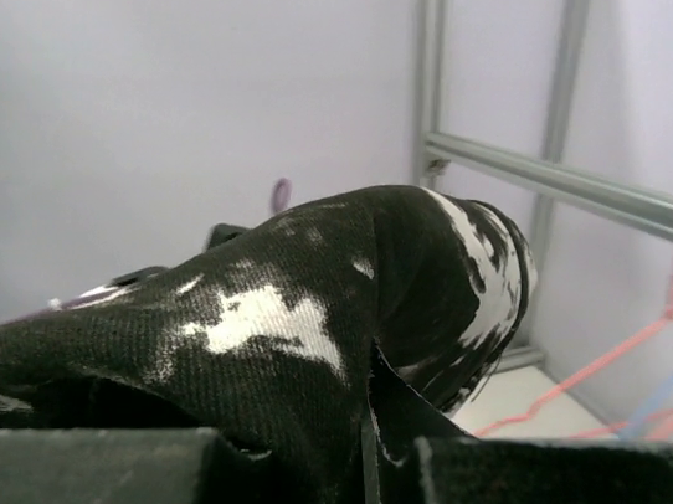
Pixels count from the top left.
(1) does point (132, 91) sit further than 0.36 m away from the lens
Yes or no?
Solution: yes
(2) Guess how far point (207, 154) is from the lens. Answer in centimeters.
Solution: Roughly 71.4 cm from the viewpoint.
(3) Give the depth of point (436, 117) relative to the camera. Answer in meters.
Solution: The camera is 0.771 m from point (436, 117).
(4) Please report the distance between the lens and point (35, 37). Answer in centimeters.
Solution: The depth is 60.1 cm.
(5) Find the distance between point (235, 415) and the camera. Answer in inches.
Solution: Depth: 2.6 in.
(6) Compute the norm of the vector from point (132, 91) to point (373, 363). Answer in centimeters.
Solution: Close to 65.8 cm.
